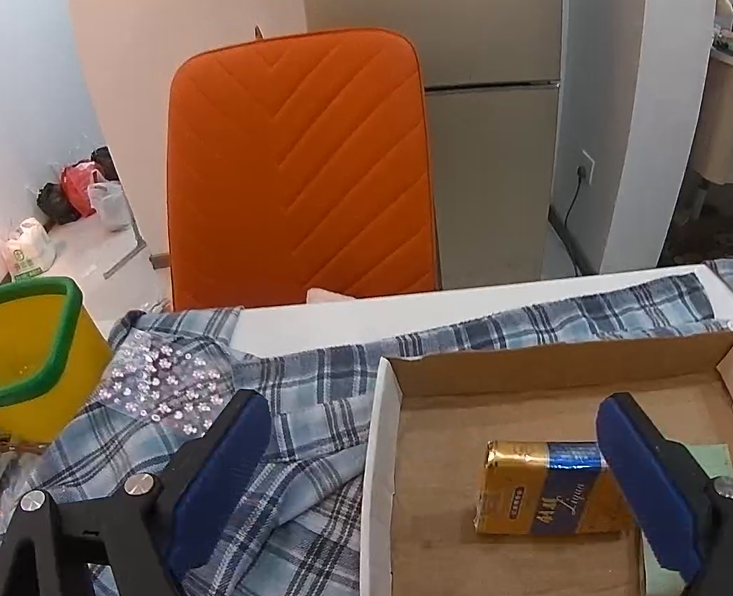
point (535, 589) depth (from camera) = 16.5 centimetres
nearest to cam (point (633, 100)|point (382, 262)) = point (382, 262)
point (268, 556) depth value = 20.2 centimetres
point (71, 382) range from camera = 23.1 centimetres
